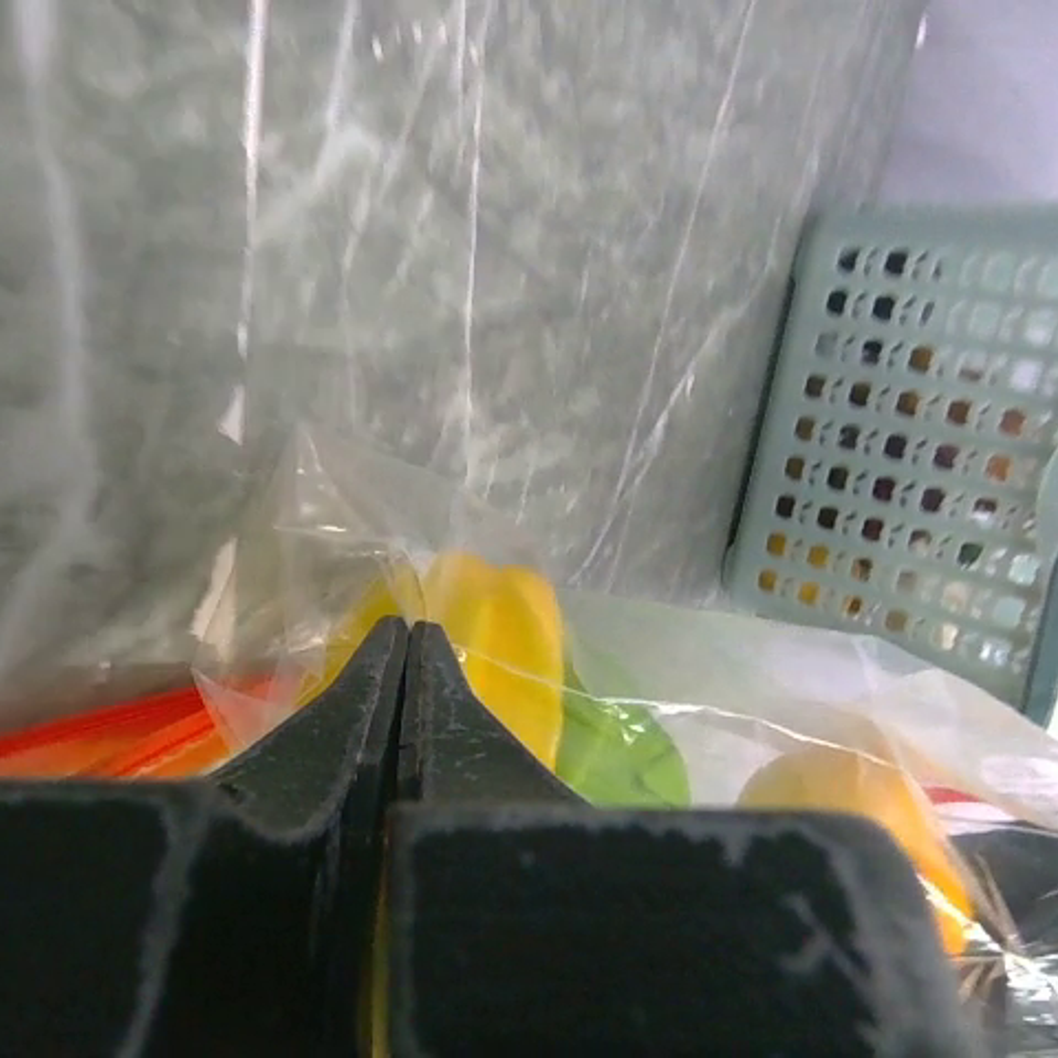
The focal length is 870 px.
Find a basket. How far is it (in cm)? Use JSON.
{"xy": [962, 391], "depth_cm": 41.3}
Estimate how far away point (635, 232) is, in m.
0.283
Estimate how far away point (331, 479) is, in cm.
18.6
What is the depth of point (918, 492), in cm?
43.1
